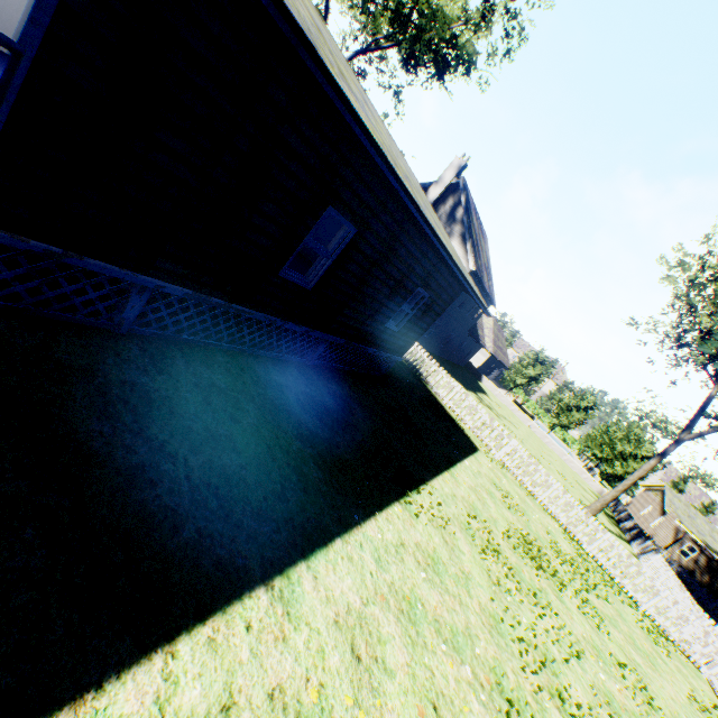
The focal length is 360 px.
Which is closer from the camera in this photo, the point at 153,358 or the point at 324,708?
the point at 324,708

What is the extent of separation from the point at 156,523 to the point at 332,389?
6281mm

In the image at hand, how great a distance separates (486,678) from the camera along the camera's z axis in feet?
17.4

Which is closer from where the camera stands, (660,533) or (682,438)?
(682,438)

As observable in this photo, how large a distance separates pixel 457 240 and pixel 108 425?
2560 centimetres

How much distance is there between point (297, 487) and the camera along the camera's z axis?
18.7 feet

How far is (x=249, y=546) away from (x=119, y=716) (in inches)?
71.4

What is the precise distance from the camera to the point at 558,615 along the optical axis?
8625 millimetres

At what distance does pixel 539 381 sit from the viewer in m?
43.3

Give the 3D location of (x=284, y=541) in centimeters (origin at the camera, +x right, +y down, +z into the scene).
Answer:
(-98, 238, 470)

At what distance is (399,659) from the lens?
14.8ft

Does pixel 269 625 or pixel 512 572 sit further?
pixel 512 572

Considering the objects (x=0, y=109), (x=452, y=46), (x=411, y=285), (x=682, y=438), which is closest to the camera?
(x=0, y=109)

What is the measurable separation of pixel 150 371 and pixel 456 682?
20.1 feet

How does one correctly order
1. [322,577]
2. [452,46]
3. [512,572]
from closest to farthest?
[322,577]
[512,572]
[452,46]

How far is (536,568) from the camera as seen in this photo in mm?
9867

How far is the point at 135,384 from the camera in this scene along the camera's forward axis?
5.02 metres

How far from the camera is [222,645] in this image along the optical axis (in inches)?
129

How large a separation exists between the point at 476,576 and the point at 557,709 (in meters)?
2.14

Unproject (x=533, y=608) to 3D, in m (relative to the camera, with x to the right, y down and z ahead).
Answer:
(3.80, 5.44, 7.83)

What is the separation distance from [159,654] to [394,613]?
3217mm

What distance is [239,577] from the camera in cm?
390

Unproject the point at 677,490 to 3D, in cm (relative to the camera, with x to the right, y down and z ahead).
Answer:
(6451, 2674, 7281)
